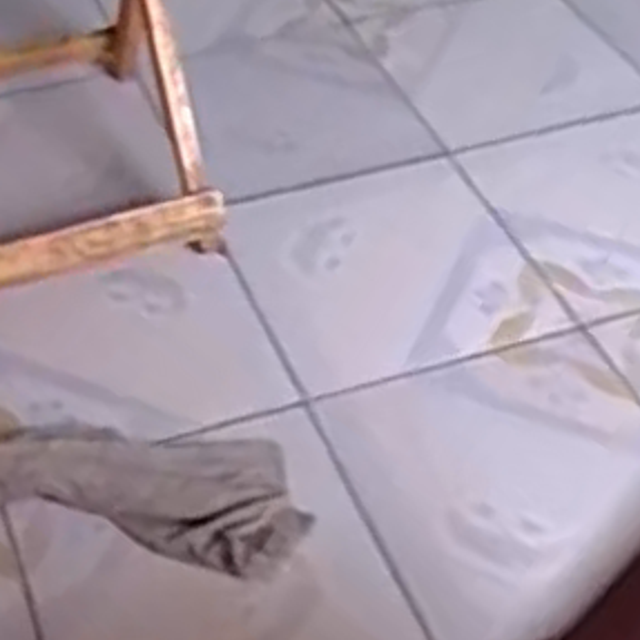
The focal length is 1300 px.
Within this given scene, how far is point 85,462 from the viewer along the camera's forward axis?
3.692 ft

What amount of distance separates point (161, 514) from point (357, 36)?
743 millimetres

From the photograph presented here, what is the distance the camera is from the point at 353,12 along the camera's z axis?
164.7 cm

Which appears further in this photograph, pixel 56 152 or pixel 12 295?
pixel 56 152

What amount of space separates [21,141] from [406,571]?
71.4 cm

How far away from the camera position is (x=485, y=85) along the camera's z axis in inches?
60.79

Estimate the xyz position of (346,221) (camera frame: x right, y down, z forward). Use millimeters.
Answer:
(28, -105, 1388)

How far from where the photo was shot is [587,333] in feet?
4.303

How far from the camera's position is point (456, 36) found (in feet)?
5.325

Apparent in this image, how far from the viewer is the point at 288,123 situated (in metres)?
1.474

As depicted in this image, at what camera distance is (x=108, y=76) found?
1.531m

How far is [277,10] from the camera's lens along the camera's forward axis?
64.17 inches

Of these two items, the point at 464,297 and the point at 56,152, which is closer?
the point at 464,297

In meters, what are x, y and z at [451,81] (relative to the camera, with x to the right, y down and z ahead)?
(0.155, -0.283, 1.549)

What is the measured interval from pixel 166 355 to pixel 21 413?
0.150 meters

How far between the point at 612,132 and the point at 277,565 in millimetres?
705

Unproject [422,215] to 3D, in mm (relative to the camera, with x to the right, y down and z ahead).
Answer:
(108, -112, 1398)

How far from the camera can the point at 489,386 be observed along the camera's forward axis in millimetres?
1265

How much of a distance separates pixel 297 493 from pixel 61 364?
0.273 meters

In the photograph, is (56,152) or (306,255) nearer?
(306,255)

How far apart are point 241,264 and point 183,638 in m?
0.406
